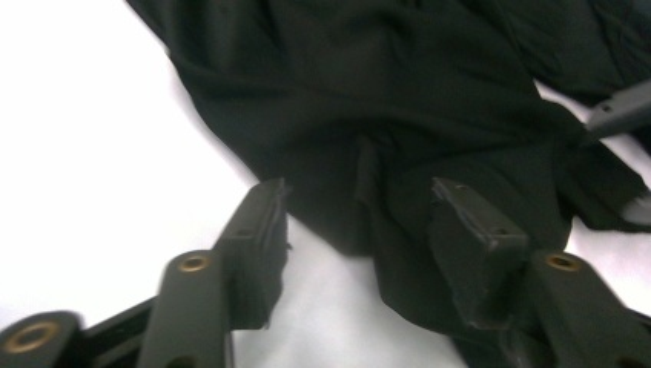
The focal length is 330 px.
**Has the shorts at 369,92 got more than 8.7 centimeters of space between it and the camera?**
yes

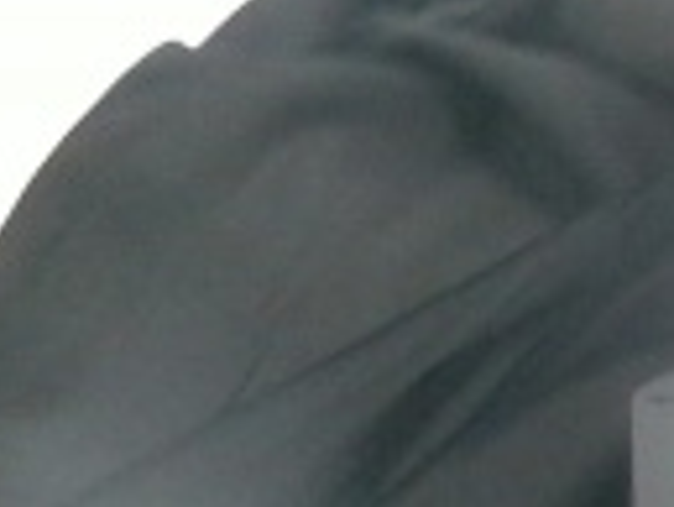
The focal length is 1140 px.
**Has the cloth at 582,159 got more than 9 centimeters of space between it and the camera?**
yes

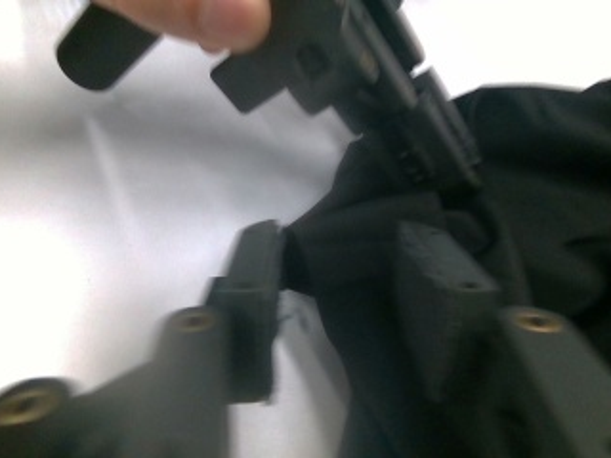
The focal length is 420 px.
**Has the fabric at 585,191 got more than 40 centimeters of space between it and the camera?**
no

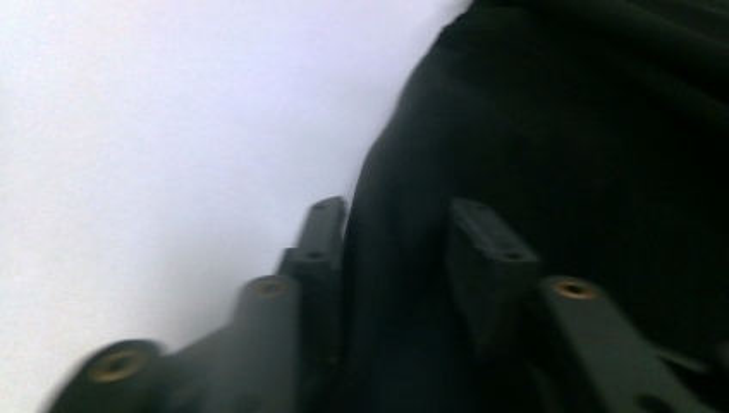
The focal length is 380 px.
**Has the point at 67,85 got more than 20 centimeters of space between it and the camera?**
no

